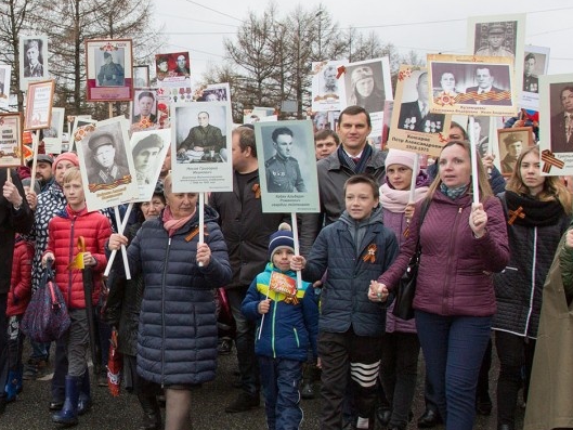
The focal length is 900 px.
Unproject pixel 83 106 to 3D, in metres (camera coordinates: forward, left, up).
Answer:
(34.72, 7.58, 4.06)

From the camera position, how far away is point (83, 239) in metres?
7.11

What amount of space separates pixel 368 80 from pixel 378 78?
11 cm

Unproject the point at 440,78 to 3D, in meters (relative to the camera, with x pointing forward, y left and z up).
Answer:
(5.41, -0.93, 0.82)

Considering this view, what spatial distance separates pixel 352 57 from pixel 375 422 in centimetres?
4701

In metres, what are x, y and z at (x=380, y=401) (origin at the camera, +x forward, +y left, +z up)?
(6.58, -0.69, -1.37)

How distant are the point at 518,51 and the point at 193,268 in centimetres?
257

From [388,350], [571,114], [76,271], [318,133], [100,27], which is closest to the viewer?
[571,114]

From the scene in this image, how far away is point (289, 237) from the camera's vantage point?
19.6 ft

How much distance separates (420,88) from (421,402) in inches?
103

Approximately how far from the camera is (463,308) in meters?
5.13

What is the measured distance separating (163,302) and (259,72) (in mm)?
41602

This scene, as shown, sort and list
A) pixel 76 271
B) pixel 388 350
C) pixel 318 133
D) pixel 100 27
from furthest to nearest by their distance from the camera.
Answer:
1. pixel 100 27
2. pixel 318 133
3. pixel 76 271
4. pixel 388 350

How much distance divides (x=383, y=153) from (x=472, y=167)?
2573 millimetres

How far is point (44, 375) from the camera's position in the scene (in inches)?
333

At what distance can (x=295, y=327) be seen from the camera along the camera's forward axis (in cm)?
582

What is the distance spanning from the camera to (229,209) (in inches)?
290

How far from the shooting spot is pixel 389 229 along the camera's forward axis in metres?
5.82

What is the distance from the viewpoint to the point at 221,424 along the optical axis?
22.1ft

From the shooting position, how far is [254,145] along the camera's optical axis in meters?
7.51

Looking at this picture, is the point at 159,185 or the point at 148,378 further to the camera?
the point at 159,185

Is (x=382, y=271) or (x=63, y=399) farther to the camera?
(x=63, y=399)

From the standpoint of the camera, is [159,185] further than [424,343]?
Yes
